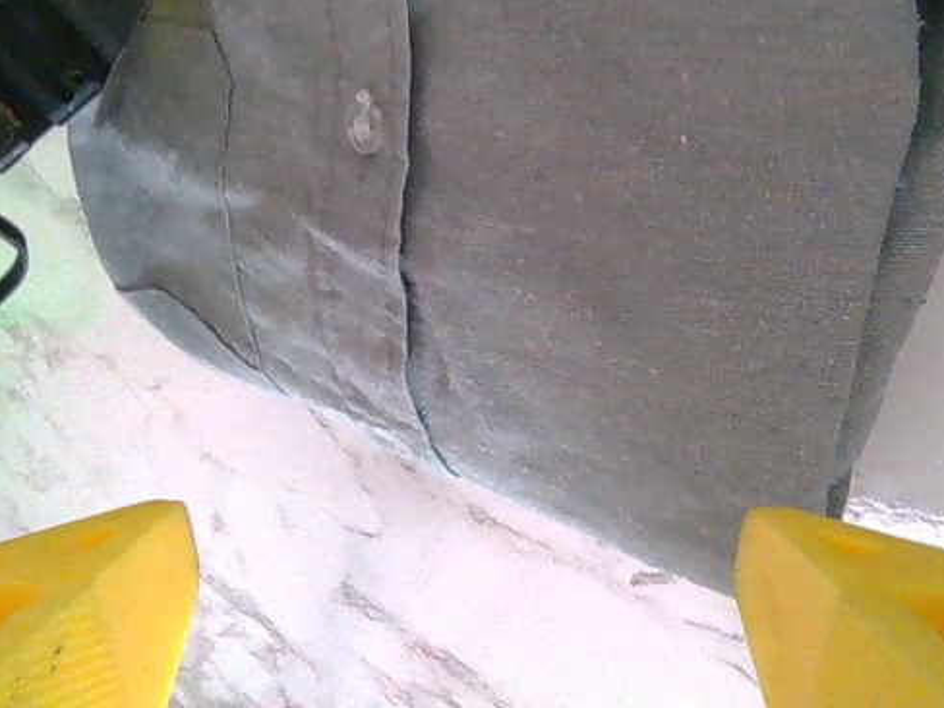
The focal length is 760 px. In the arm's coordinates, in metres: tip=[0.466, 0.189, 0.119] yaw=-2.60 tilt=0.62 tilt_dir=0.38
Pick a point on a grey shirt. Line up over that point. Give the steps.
Grey shirt: pixel (654, 70)
Where the gripper would land: (664, 352)
Gap right in the picture ≈ -0.005 m
Gap up in the picture ≈ 0.051 m
Picture right, in the arm's axes = (cos(yaw), sin(yaw)) = (cos(-2.60), sin(-2.60)) = (-0.857, -0.516)
Picture up, in the arm's axes = (-sin(yaw), cos(yaw)) = (0.516, -0.857)
Move = gap right × picture right + gap up × picture up = -0.005 × (-0.857, -0.516) + 0.051 × (0.516, -0.857) = (0.031, -0.041) m
Target = tip + move = (0.466, 0.189) + (0.031, -0.041) = (0.497, 0.148) m
Distance to move = √(0.031² + (-0.041)²) = 0.051 m
Lined up to begin with (within 0.02 m)? 0.051 ≥ 0.02, so no
